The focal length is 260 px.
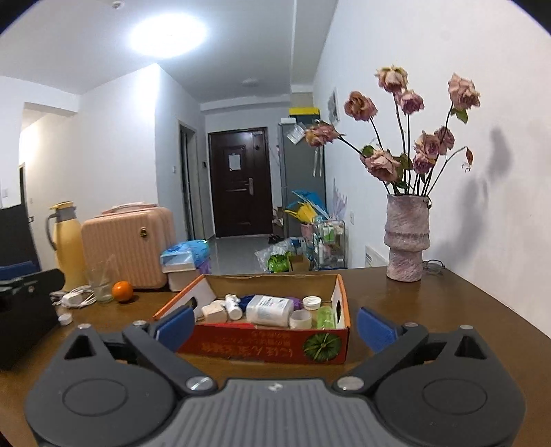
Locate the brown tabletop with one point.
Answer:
[430, 309]

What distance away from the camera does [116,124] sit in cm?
244.4

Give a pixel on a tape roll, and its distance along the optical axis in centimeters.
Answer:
[300, 319], 48.9 centimeters

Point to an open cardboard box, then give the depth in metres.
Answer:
(262, 347), 0.374 metres

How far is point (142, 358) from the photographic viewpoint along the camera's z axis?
0.219 feet

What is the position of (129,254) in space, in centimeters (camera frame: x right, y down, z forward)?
(-42.1, 1.7, 64.5)

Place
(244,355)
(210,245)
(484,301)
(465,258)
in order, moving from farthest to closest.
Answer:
1. (210,245)
2. (465,258)
3. (484,301)
4. (244,355)

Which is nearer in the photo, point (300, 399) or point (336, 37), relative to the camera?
point (300, 399)

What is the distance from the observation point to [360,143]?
1567 mm

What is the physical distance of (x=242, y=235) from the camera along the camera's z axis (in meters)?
5.044

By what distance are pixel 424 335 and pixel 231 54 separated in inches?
135.23

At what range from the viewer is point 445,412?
0.039 meters

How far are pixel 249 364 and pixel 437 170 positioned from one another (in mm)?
816

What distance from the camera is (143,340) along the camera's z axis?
0.243ft

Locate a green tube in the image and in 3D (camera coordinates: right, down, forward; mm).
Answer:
[324,316], at (89, 128, 461)

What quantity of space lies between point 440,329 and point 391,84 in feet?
1.710

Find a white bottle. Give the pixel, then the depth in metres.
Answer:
(269,310), 0.478 metres

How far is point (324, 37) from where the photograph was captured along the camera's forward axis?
6.241 feet

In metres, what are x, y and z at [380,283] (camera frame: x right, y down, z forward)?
(0.282, 0.096, 0.654)

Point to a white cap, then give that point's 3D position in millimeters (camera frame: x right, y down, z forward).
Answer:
(312,302), at (77, 118, 549)

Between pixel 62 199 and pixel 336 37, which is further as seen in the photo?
pixel 62 199

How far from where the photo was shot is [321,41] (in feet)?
6.494

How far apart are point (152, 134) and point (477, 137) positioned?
3003 mm
